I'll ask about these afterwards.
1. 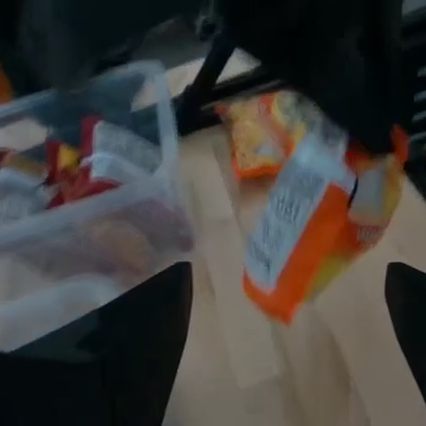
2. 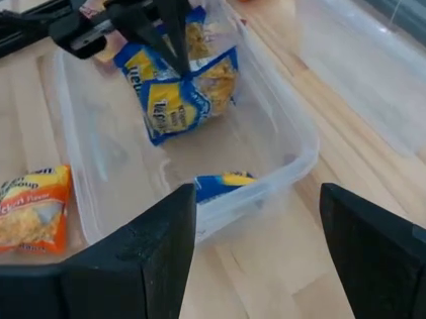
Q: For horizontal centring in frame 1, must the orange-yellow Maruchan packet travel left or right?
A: left
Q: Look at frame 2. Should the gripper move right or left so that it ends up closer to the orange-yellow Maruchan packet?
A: left
